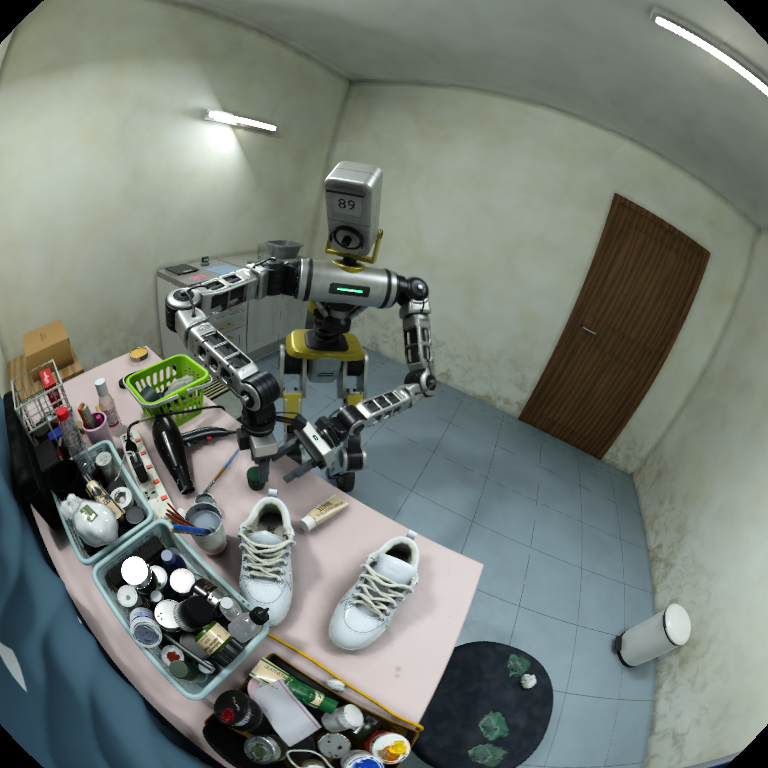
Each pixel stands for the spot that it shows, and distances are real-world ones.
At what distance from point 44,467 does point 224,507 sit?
481 mm

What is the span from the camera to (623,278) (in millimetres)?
1733

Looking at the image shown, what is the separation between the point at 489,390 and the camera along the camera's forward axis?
2.639m

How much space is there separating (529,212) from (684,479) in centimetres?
235.2

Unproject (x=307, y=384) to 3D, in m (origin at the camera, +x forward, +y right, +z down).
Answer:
(2.298, -0.580, 0.004)

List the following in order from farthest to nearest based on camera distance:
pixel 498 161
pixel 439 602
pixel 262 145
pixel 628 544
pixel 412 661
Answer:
pixel 498 161 → pixel 262 145 → pixel 628 544 → pixel 439 602 → pixel 412 661

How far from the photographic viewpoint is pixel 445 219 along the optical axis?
2214mm

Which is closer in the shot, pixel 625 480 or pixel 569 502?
pixel 569 502

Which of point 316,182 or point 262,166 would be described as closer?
point 262,166

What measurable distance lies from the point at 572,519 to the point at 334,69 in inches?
157.77

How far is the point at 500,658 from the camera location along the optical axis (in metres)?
0.635

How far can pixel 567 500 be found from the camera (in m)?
1.835

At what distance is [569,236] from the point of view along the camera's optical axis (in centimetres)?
183.5

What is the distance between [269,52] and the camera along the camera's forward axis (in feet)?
3.811

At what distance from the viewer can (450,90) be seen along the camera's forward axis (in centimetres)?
167.1

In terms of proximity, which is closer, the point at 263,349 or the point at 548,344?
the point at 548,344

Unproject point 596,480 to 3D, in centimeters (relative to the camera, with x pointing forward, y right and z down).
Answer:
(208.0, 178.1, 80.9)

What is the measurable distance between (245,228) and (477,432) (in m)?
2.418

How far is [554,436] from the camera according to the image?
2.487m

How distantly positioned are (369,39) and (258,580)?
270.8 cm

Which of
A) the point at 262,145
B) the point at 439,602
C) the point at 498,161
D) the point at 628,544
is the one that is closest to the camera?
the point at 439,602

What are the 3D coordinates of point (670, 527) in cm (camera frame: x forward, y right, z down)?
(136.6, 206.2, 103.3)

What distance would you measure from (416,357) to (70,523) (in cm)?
98.8
